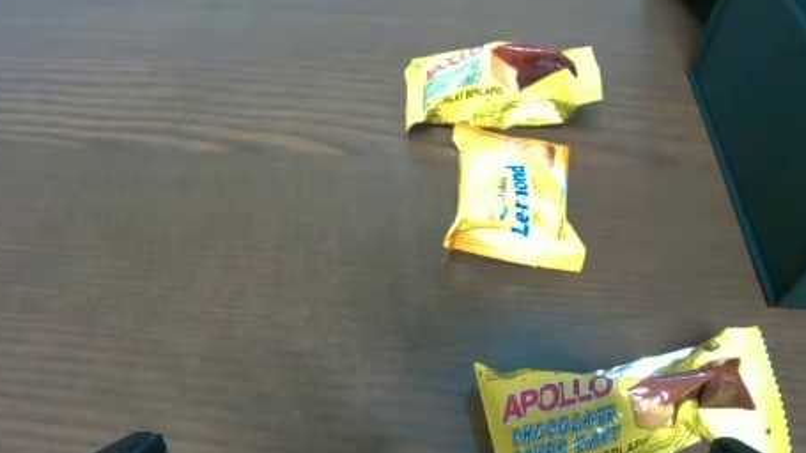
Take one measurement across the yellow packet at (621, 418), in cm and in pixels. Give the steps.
Actual size ≈ 9.6 cm
Opposite edges: (494, 442), (776, 389)
Apparent size = √((776 − 494)² + (442 − 389)²) = 287 px
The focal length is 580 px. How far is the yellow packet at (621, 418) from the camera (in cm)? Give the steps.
Distance from the camera = focal length × actual size ÷ apparent size = 580 × 9.6 ÷ 287 = 19.4 cm
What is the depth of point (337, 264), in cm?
26.1
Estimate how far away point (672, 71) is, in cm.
35.8
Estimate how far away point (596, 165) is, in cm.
30.5
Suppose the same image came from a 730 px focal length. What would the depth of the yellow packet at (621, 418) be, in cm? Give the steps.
Distance from the camera = focal length × actual size ÷ apparent size = 730 × 9.6 ÷ 287 = 24.4 cm
